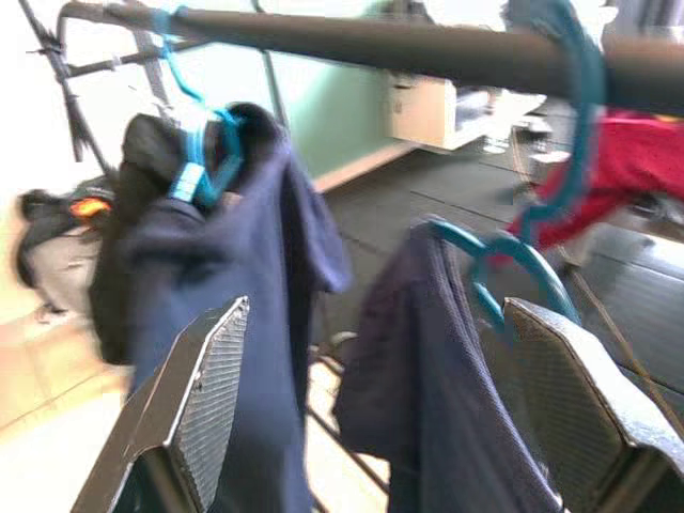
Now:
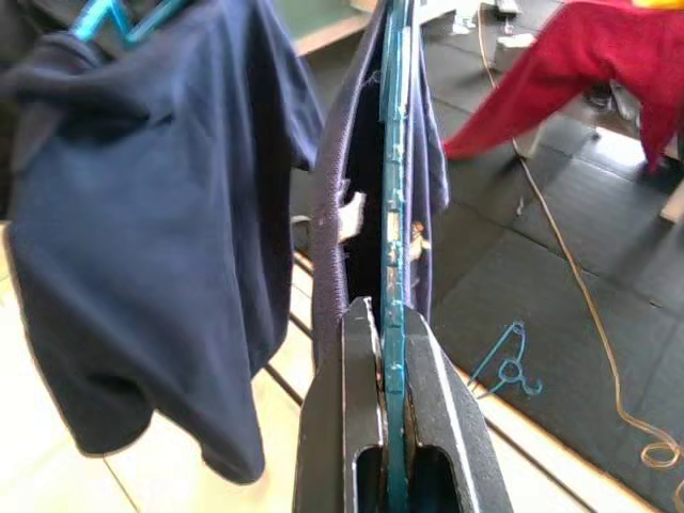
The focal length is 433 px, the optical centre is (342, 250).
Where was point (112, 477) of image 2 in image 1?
out of view
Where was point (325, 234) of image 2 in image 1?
moved
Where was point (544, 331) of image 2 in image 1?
hidden
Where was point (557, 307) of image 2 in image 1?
hidden
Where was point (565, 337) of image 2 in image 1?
hidden
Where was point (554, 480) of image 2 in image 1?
out of view
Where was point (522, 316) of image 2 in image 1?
hidden
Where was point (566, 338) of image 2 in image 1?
hidden
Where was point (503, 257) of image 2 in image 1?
hidden
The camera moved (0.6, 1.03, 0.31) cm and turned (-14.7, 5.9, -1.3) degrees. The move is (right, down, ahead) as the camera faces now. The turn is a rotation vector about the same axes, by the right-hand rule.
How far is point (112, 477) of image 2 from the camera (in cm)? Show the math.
Same point in image 1: out of view, so can't triangulate
Estimated depth: about 82.3 cm
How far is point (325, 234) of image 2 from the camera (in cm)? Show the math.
Same point in image 1: it moved, so can't triangulate
Estimated depth: about 12.5 cm
